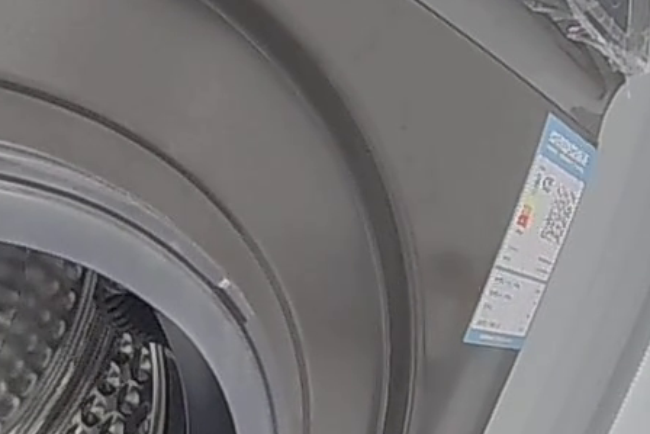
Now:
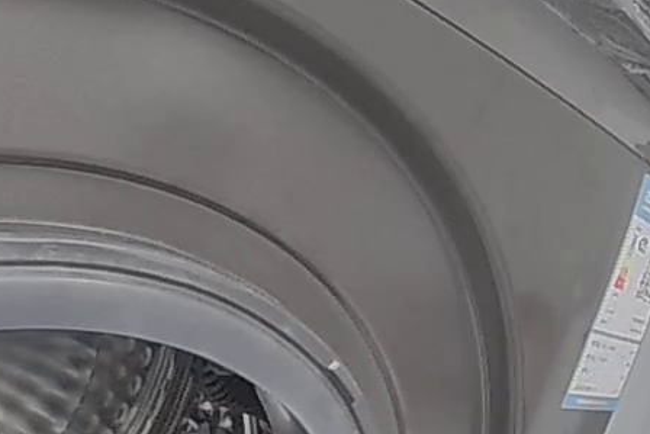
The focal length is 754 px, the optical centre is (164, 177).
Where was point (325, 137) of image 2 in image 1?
[215, 56]
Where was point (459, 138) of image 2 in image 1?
[352, 63]
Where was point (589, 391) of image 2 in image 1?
[492, 327]
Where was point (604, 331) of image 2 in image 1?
[507, 268]
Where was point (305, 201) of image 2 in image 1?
[195, 119]
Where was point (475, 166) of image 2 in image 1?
[369, 92]
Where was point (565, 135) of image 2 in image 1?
[464, 68]
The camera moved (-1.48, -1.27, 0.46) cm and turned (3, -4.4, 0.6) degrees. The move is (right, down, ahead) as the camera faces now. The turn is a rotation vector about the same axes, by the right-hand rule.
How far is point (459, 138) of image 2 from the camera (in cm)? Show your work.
Same point in image 1: (352, 63)
Lens distortion: too large to triangulate
Estimated depth ≈ 22.5 cm
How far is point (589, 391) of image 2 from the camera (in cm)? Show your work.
Same point in image 1: (492, 327)
Lens distortion: too large to triangulate
Estimated depth ≈ 31.3 cm
